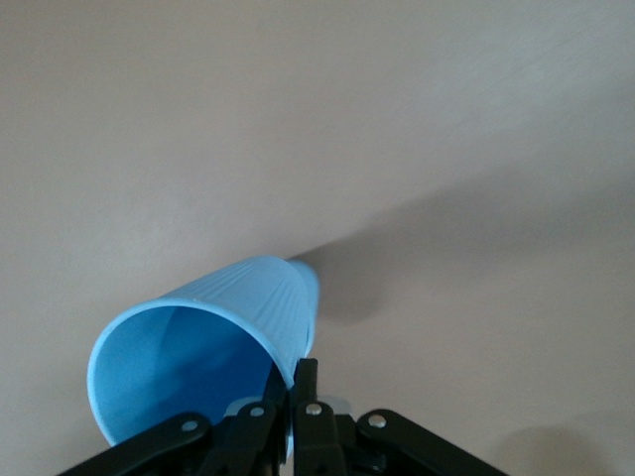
Is the held cup @ (202, 342) nearer than 10 cm to the camera or not? Return a boolean. Answer: false
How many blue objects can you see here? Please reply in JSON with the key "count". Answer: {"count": 1}
Looking at this photo, what's the depth of pixel (236, 208)? Reply in plain English. Answer: 38.7 cm or so.
From this vantage point, how far off is pixel (113, 402)? Reply in plain English. Answer: Roughly 14.9 cm.
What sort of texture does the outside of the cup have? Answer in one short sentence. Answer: It has fine raised ridges running along its side.
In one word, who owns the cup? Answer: Unknown
